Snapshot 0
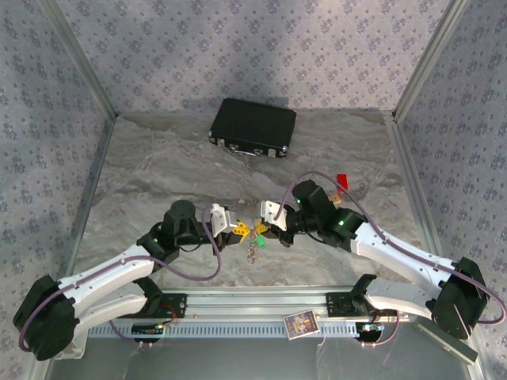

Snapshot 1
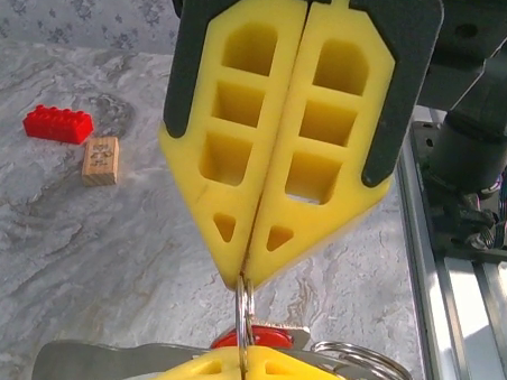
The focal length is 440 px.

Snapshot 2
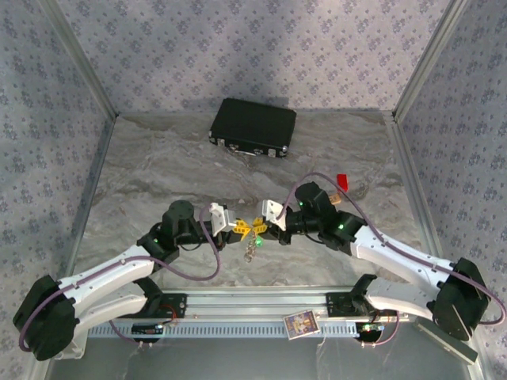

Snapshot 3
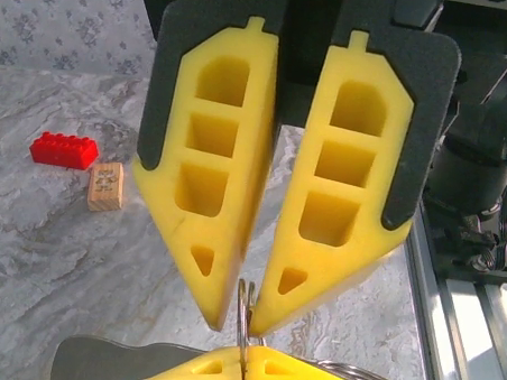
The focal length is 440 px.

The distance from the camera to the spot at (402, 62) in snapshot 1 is 0.09 meters.
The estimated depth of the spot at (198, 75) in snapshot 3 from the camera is 0.10 meters.
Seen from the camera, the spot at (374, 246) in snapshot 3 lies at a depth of 0.09 meters.
